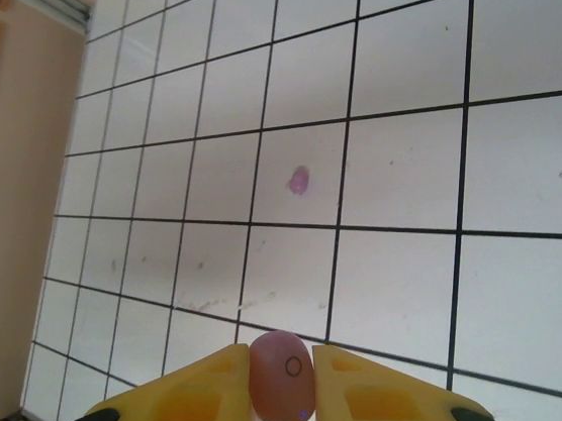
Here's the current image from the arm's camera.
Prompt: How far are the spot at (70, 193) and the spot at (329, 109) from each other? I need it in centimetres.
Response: About 45.6 centimetres.

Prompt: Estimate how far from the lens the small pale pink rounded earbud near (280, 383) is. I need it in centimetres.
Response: Maybe 8.3 centimetres.

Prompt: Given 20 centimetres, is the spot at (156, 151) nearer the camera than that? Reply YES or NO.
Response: NO

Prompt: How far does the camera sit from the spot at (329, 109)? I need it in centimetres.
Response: Estimated at 38.2 centimetres.

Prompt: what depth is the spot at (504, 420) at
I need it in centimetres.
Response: It's roughly 26.1 centimetres from the lens.

